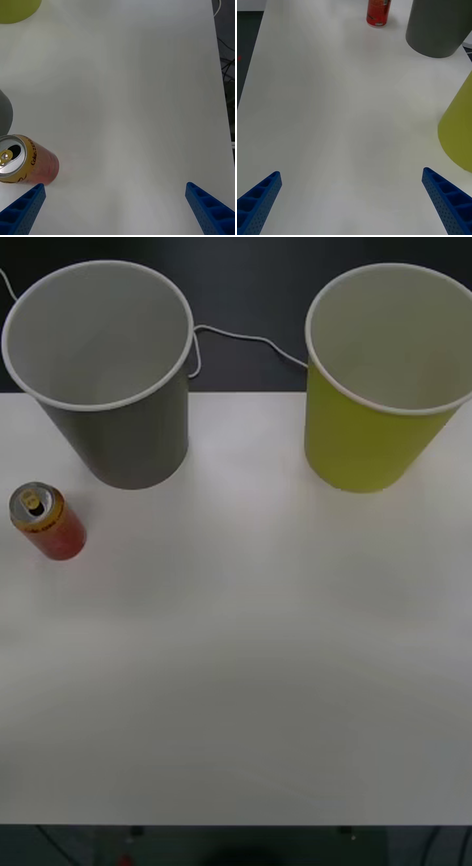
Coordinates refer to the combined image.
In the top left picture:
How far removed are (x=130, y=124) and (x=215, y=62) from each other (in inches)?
9.96

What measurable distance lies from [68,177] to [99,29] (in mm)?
351

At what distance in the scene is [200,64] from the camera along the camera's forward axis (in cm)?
44.9

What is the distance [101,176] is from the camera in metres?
0.347

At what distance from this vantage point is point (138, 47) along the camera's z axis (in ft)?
1.514

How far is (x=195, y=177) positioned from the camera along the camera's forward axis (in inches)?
13.86

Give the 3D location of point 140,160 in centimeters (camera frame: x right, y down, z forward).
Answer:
(4.4, 8.3, 36.1)

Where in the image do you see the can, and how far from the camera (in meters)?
(25,166), 0.235 meters

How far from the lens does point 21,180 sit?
239mm

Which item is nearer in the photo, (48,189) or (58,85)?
(48,189)

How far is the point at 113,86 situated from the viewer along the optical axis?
420 mm

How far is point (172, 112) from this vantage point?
1.313 feet

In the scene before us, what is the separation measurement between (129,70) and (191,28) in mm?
199

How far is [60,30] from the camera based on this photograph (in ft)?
1.568

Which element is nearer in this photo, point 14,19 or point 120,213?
point 120,213

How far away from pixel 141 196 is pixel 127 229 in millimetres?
61

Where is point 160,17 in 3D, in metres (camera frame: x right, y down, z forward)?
(0.106, -0.246, 0.497)
